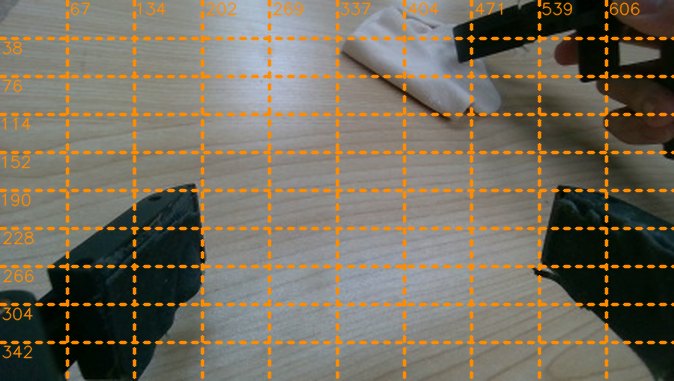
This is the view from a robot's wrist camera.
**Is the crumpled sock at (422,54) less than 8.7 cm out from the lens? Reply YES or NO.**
NO

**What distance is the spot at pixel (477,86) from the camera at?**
approximately 23.1 cm

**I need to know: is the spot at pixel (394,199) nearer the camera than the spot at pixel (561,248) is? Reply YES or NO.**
NO

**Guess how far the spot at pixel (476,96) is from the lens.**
approximately 22.5 cm

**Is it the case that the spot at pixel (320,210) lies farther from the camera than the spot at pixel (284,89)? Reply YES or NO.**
NO

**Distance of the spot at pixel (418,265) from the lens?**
approximately 14.1 cm

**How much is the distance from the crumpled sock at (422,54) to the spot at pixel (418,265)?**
approximately 14.1 cm

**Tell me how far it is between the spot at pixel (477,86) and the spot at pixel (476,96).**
approximately 1.1 cm

